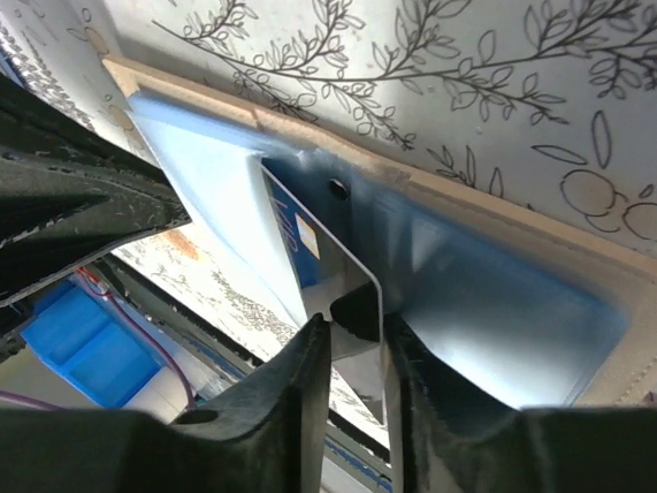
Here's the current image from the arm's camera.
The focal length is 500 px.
larger camera distance the spot at pixel column 654, row 48 or the spot at pixel column 400, row 156: The spot at pixel column 400, row 156
larger camera distance the spot at pixel column 320, row 77 or the spot at pixel column 145, row 63: The spot at pixel column 145, row 63
the spot at pixel column 572, row 257 camera depth: 9.0 cm
estimated depth of the spot at pixel column 480, row 271: 10.7 cm
range to the spot at pixel column 479, row 192: 9.6 cm
